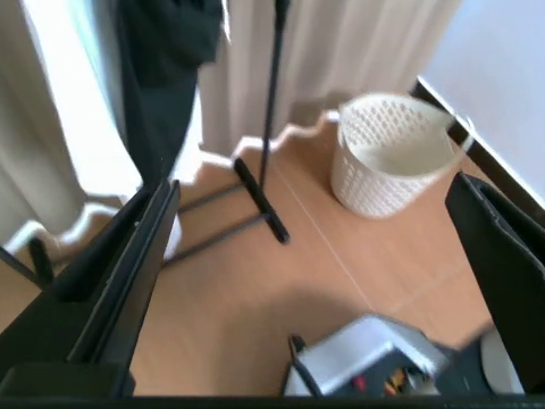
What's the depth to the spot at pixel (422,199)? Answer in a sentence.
That's 148 cm.
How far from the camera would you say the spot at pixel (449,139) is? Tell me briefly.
126 cm or so.
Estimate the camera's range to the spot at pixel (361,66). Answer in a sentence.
That's 143 cm.
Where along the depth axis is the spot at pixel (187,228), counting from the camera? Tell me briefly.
Around 131 cm.
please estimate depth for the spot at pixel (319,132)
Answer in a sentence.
Its depth is about 161 cm.
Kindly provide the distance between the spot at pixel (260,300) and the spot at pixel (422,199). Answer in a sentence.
That's roughly 77 cm.
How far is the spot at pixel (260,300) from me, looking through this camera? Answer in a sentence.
I'd estimate 122 cm.
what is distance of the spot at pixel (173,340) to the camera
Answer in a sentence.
I'd estimate 114 cm.
